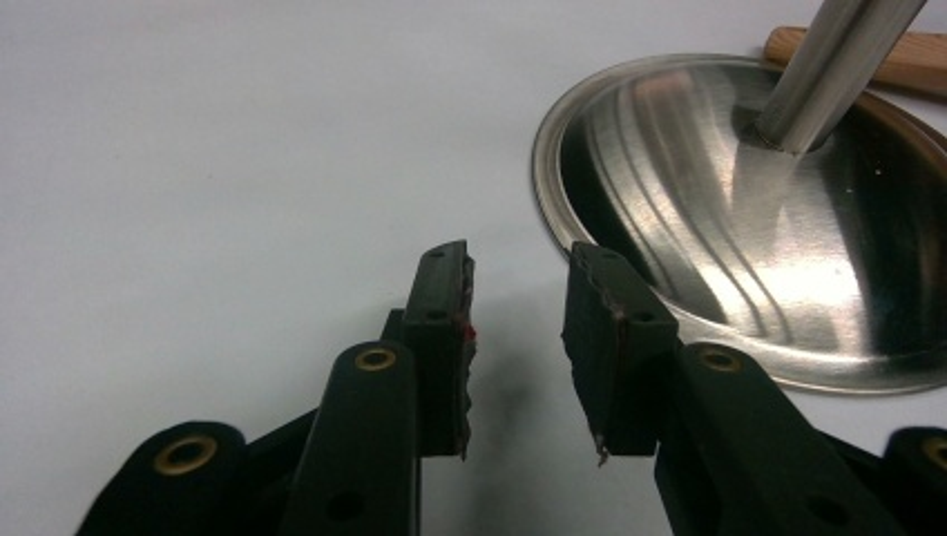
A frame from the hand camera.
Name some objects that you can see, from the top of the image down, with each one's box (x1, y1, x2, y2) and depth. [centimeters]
brown wooden utensil: [764, 27, 947, 100], 17.5 cm
metal pot lid: [534, 56, 947, 393], 13.3 cm

